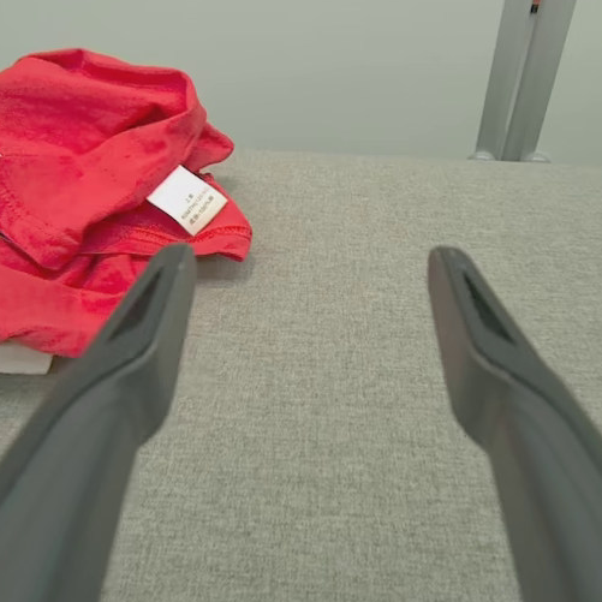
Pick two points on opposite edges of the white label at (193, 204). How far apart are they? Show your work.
Actual size ~ 3.0 cm
Edge pixels: (165, 181), (211, 219)
Apparent size = sqrt((211 - 165)**2 + (219 - 181)**2) = 60 px
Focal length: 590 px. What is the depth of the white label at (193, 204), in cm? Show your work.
Distance = focal length * actual size / apparent size = 590 * 3.0 / 60 = 29.5 cm
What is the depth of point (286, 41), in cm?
67.5
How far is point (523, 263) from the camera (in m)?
0.31
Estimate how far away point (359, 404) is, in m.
0.23
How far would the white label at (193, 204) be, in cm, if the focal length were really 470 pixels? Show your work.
Distance = focal length * actual size / apparent size = 470 * 3.0 / 60 = 23.5 cm
